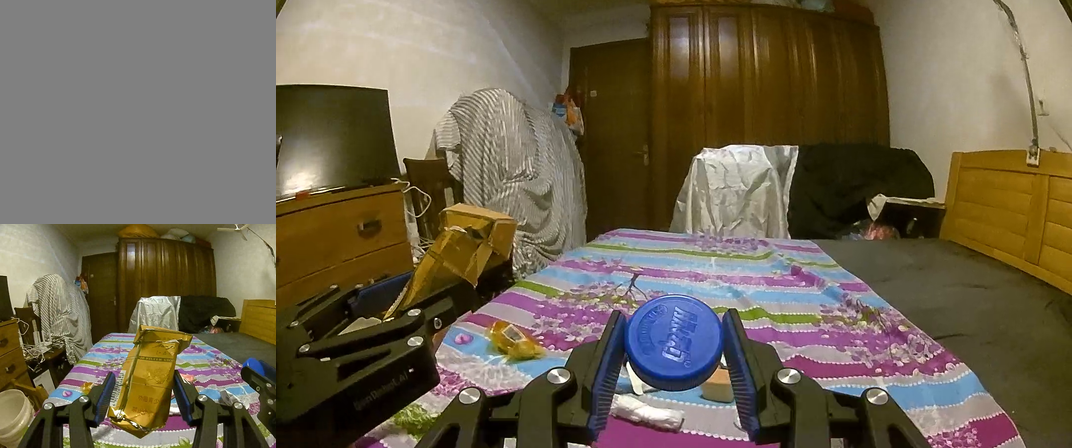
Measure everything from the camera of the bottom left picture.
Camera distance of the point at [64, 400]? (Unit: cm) 33.2 cm, roughly.
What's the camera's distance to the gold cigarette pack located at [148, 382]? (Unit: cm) 9.4 cm or so.
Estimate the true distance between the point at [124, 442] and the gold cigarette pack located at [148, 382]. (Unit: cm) Close to 23.5 cm.
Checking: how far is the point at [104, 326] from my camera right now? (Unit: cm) About 268.6 cm from the camera.
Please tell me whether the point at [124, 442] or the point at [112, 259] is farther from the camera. Farther: the point at [112, 259]
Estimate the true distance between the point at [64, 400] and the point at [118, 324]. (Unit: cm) roughly 202.0 cm
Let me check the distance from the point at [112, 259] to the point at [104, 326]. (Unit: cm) ~150.8 cm
